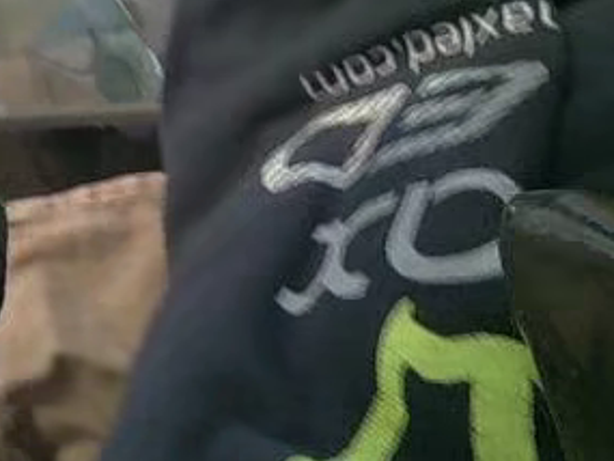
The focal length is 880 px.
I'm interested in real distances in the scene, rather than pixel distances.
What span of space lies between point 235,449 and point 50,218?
14.5 cm

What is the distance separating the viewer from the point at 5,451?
0.22 meters

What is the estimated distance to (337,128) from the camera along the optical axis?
0.624 ft

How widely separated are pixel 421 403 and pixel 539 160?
0.05m

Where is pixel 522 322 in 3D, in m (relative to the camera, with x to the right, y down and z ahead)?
(0.024, 0.010, 0.106)

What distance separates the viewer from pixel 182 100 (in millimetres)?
245

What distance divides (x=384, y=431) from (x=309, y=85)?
10.9 cm

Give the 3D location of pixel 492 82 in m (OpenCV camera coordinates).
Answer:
(0.035, -0.028, 0.172)

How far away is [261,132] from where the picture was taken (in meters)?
0.21

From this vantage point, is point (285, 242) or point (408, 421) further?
point (285, 242)

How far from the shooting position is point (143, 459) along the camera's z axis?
0.447 ft

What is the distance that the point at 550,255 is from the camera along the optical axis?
3.73 inches

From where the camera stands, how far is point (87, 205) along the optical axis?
0.26 metres

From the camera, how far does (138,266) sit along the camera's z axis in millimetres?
246

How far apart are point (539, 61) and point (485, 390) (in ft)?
0.26

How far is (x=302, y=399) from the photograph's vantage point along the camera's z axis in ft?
0.43

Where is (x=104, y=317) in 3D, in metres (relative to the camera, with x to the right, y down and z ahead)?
(-0.056, 0.024, 0.238)

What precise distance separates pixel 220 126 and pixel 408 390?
0.390 ft

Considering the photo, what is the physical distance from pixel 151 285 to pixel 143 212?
0.97 inches
